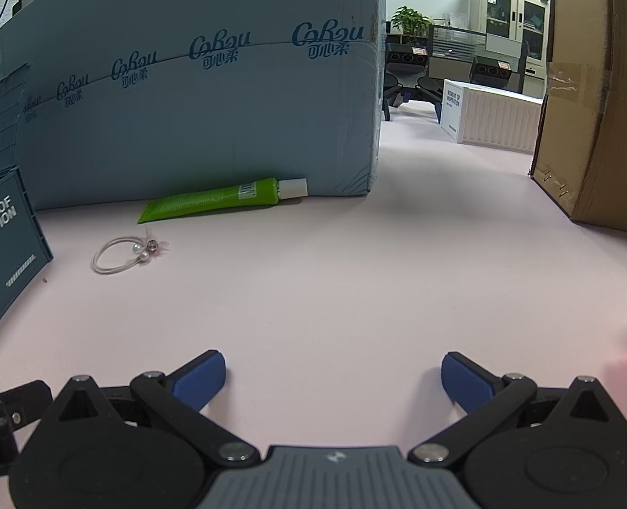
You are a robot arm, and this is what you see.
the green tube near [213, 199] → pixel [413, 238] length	0.169 metres
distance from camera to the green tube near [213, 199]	0.279 metres
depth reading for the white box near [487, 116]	0.434 metres
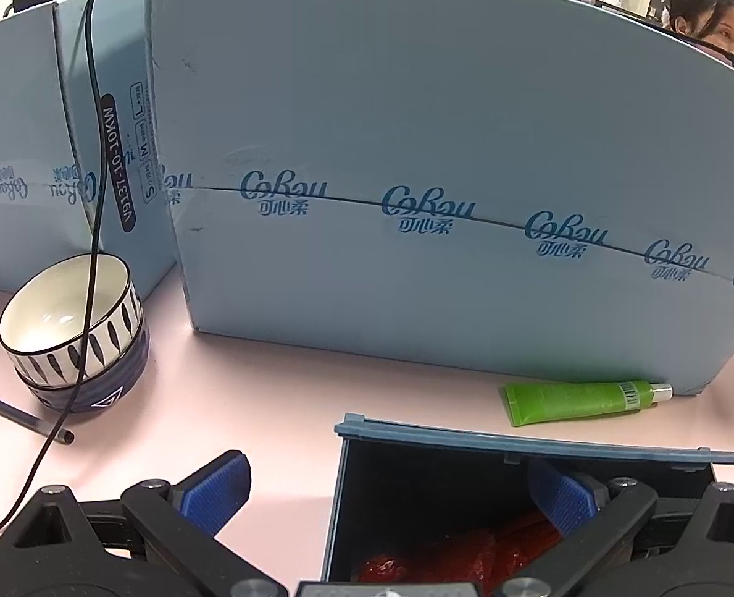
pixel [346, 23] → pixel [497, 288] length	0.192 metres
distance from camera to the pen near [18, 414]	0.282 metres
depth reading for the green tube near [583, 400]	0.330 metres
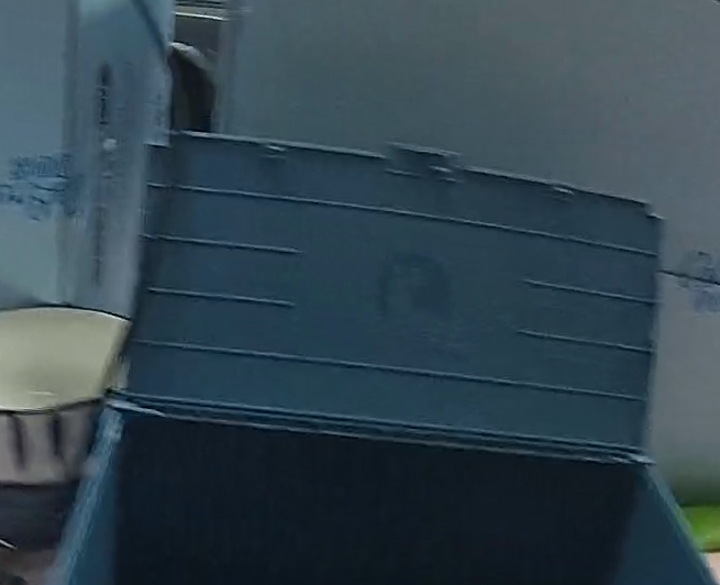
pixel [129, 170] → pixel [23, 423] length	0.173 metres
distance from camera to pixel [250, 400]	0.293 metres
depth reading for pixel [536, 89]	0.370 metres
